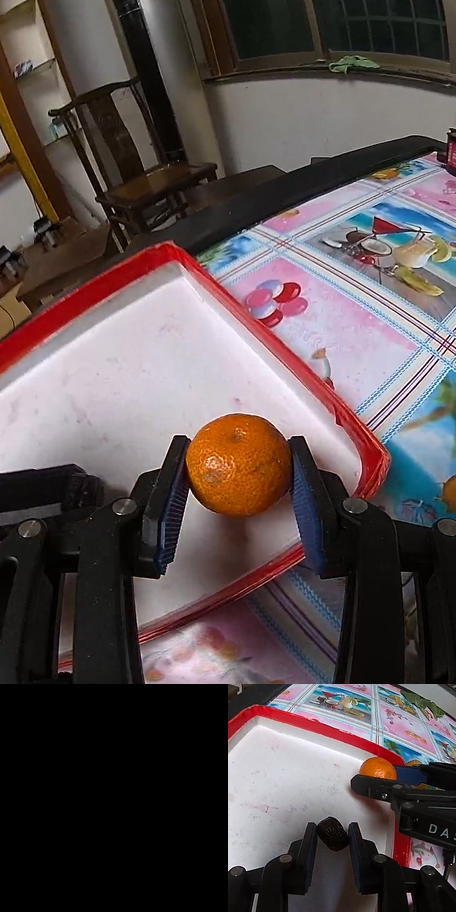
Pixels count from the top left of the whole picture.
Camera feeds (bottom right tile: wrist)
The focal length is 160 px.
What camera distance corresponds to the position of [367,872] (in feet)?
0.24

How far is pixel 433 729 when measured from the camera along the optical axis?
0.36 metres

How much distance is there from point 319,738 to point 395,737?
0.14m

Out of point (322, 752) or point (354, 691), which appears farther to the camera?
point (354, 691)

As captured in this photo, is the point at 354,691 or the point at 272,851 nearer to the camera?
the point at 272,851

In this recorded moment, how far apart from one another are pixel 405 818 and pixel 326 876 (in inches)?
3.02

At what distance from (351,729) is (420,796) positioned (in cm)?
17.6

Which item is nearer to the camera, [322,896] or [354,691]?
[322,896]

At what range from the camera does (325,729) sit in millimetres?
175

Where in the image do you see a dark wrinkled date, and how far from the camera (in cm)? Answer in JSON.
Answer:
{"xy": [332, 833], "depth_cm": 11.3}

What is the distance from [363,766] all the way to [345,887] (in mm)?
114

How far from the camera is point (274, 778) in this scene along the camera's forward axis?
0.487ft

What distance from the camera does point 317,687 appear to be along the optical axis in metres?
0.29

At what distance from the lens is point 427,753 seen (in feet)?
0.88

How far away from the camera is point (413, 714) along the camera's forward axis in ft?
1.19

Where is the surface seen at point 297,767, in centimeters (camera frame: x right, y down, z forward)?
(-4.6, -3.2, 16.4)

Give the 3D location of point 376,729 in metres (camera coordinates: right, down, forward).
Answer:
(0.060, -0.114, 0.254)

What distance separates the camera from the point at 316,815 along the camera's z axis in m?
0.14
